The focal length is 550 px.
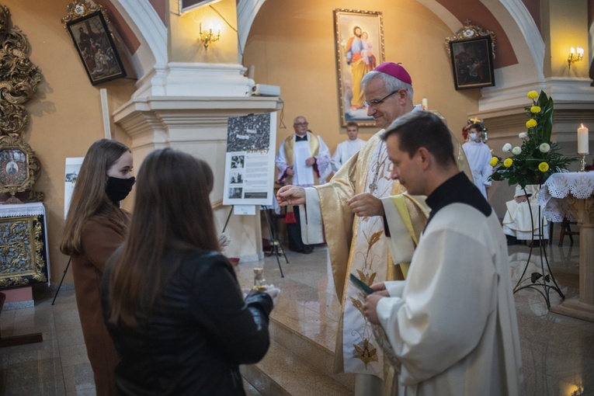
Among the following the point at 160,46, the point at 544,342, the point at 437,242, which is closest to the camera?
the point at 437,242

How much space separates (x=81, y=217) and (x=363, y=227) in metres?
1.28

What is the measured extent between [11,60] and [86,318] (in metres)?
5.14

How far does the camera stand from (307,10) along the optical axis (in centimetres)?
855

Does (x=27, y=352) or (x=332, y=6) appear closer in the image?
(x=27, y=352)

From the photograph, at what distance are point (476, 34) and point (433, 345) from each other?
28.1 feet

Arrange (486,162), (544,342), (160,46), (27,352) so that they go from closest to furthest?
(544,342), (27,352), (160,46), (486,162)

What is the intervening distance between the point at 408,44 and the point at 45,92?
579 centimetres

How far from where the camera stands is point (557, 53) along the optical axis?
837 cm

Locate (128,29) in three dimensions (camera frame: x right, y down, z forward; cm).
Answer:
(-197, -198, 647)

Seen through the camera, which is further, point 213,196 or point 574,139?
point 574,139

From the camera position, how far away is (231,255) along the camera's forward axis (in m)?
6.38

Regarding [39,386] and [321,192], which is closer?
[321,192]

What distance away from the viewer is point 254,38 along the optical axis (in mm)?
8250

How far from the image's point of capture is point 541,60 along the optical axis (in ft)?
27.7

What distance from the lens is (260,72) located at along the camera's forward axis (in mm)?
8281

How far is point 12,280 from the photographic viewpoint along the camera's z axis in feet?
18.2

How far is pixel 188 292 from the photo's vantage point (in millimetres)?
1319

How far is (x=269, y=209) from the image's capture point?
7922 mm

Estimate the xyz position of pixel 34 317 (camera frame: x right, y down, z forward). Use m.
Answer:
(-2.48, 1.12, 5.21)

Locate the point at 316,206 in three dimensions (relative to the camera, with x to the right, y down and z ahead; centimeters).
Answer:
(10, 4, 272)

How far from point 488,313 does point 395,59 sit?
8365mm

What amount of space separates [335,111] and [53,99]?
4.14 meters
